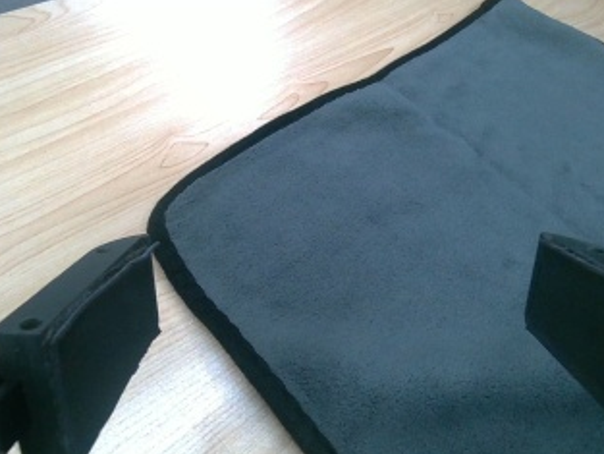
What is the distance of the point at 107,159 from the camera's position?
234 millimetres

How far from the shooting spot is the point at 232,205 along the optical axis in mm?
227

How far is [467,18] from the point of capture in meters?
0.359

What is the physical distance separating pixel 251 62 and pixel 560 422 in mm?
273

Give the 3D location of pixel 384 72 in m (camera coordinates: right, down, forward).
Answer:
(0.060, -0.112, 0.305)

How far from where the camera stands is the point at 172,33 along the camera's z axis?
30.2cm

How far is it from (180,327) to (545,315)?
14.7 cm

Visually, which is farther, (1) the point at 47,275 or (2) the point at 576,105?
(2) the point at 576,105

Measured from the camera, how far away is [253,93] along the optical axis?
0.910 feet

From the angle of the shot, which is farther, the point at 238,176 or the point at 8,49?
the point at 8,49

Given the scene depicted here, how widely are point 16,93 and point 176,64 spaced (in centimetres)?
9.9

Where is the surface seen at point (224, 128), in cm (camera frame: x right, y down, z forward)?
(-4.8, -6.0, 25.7)

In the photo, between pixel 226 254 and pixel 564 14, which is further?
pixel 564 14

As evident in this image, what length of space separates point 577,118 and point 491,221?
0.133 meters

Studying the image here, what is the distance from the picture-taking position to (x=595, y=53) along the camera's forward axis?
0.349 m

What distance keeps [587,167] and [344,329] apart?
0.660ft

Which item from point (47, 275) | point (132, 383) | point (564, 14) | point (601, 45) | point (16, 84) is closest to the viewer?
point (132, 383)

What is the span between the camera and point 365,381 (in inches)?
7.24

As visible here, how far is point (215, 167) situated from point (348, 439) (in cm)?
15.5

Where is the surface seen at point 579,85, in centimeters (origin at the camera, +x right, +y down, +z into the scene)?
(21.5, -10.9, 32.4)

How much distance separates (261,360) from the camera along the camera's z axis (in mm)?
183

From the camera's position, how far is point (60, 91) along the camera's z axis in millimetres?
258

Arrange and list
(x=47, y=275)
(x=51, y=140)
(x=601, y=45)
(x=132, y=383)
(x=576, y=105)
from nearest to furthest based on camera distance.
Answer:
1. (x=132, y=383)
2. (x=47, y=275)
3. (x=51, y=140)
4. (x=576, y=105)
5. (x=601, y=45)
